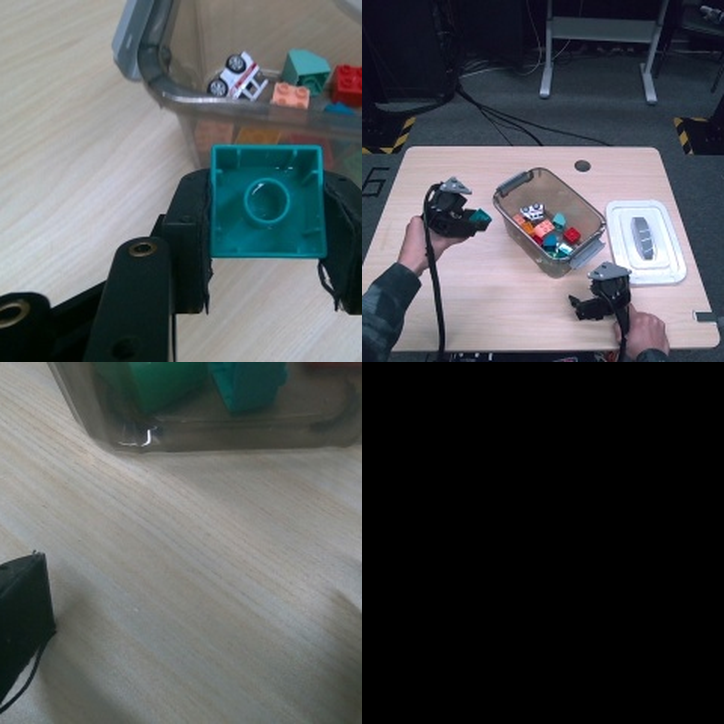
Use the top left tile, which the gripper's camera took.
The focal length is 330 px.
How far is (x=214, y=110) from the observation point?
0.15m

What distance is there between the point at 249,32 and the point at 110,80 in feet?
0.50

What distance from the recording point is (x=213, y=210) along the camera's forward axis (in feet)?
0.32

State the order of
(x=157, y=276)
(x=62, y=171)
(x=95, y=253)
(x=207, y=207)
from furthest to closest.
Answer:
(x=62, y=171) → (x=95, y=253) → (x=207, y=207) → (x=157, y=276)

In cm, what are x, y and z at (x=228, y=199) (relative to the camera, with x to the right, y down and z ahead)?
(1.5, 0.6, 10.4)

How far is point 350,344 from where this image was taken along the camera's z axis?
21.9 cm

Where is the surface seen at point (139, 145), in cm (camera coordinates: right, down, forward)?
(-3.5, -3.1, 29.8)

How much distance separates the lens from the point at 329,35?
0.33 meters

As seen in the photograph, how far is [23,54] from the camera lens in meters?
0.35

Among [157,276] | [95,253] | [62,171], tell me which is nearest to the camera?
[157,276]

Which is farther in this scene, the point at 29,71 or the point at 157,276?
the point at 29,71

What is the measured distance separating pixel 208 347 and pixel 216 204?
170 mm

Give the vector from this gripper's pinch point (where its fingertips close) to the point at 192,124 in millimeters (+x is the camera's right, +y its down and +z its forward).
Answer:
(-21, -40, 80)

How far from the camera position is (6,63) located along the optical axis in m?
0.35

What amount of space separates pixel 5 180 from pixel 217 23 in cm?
25.6

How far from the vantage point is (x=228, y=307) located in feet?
0.78

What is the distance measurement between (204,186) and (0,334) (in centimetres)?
5.7

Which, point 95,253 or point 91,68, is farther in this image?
point 91,68

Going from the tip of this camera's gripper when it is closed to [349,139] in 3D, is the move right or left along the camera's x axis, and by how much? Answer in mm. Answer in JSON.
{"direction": "right", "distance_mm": 53}

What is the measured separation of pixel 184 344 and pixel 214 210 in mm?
171

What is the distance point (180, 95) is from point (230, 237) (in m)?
0.08

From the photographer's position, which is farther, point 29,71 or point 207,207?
point 29,71

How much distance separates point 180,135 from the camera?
0.30 m

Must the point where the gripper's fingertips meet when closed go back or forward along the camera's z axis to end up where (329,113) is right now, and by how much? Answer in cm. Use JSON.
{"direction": "forward", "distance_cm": 3.6}

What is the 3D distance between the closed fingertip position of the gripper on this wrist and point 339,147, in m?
0.09

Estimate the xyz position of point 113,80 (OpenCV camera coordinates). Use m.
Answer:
(-0.063, -0.096, 0.329)

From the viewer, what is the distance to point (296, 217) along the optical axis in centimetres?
9.8
